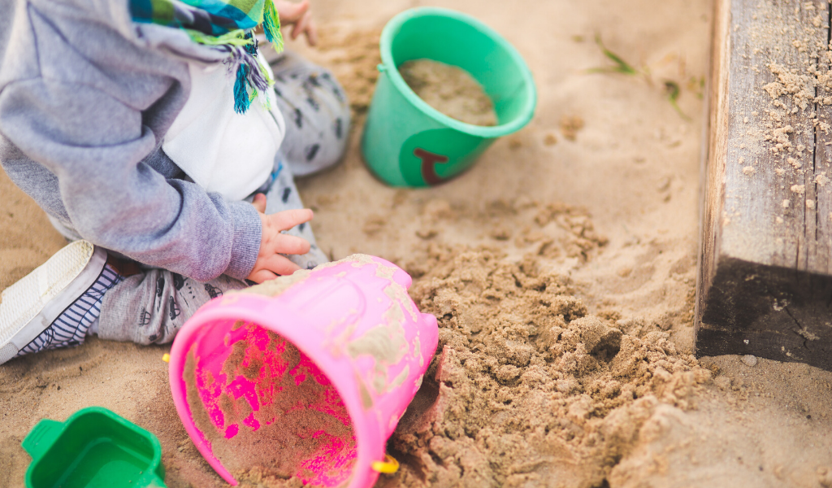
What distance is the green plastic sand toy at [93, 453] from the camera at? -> 49 centimetres
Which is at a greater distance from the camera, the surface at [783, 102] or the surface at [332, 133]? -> The surface at [332, 133]
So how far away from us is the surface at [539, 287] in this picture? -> 58 centimetres
